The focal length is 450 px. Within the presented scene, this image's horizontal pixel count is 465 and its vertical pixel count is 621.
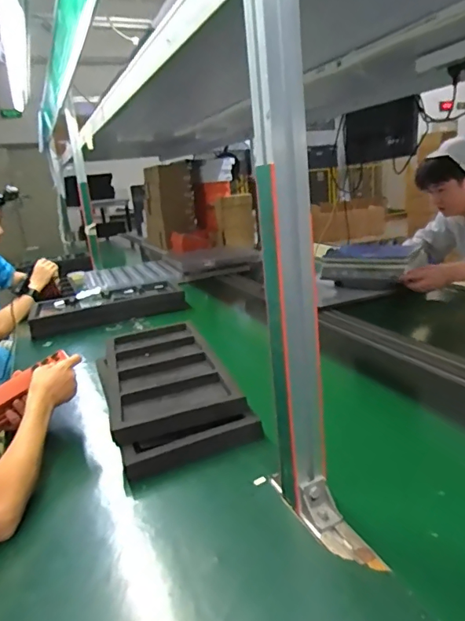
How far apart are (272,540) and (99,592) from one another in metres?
0.19

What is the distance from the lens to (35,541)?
634 mm

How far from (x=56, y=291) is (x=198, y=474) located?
51.83 inches

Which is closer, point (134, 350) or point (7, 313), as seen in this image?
point (134, 350)

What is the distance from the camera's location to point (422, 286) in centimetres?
141.3

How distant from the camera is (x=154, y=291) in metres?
1.60

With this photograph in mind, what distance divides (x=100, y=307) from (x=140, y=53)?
2.558 ft

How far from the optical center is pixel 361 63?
983 millimetres

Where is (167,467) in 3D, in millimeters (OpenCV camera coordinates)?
(-94, 230, 680)

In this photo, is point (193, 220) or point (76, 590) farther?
point (193, 220)

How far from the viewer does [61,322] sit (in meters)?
1.43

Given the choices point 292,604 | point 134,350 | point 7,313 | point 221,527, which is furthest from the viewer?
point 7,313

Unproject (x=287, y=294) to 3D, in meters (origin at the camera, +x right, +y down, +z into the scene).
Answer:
(0.061, -0.018, 0.491)

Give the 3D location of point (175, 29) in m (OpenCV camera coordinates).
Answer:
(-0.093, -0.465, 0.740)

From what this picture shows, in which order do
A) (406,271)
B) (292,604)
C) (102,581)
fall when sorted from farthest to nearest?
(406,271)
(102,581)
(292,604)

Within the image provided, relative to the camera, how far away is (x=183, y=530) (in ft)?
1.85

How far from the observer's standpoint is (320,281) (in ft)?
5.11

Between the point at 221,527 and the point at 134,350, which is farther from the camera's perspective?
the point at 134,350

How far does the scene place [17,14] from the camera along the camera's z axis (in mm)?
1773

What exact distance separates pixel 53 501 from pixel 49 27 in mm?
2116

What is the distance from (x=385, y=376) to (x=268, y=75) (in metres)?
1.76

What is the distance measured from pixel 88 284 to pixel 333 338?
1060 millimetres

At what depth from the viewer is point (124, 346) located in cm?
110.0
